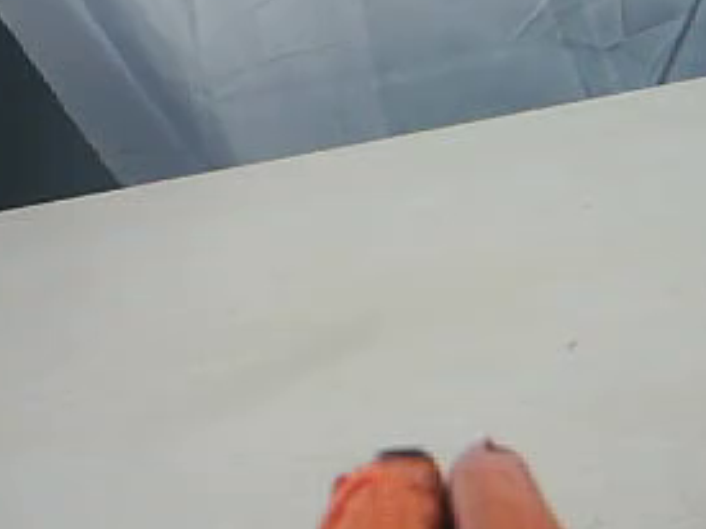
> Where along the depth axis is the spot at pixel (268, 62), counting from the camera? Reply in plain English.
I'd say 30.0 in.
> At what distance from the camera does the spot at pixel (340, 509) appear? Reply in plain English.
Approximately 16.8 in.
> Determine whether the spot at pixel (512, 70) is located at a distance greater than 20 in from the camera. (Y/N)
Y.
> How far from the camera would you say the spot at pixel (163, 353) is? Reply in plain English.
The depth is 21.1 in.
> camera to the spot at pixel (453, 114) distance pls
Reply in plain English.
About 30.6 in.
